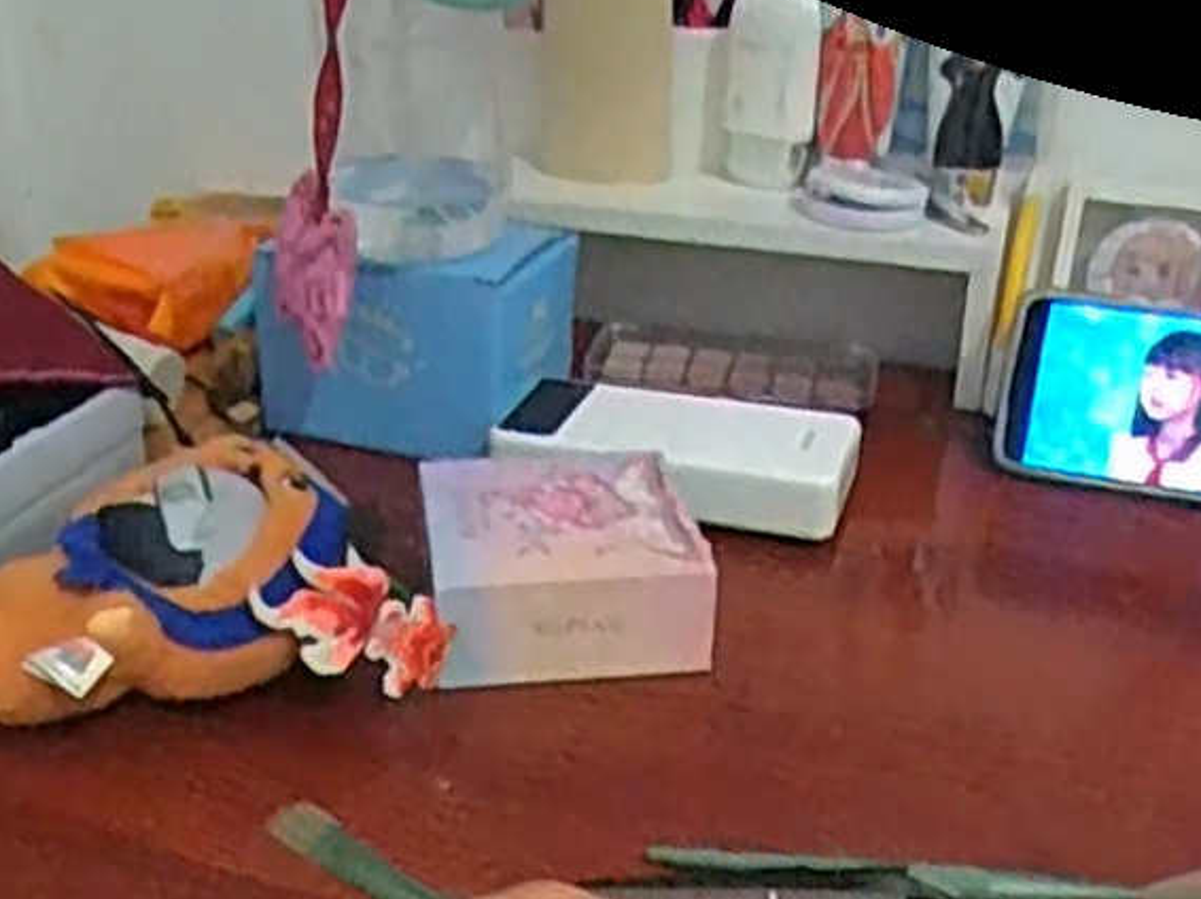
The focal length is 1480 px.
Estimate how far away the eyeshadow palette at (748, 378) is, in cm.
72.4
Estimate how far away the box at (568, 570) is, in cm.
52.6
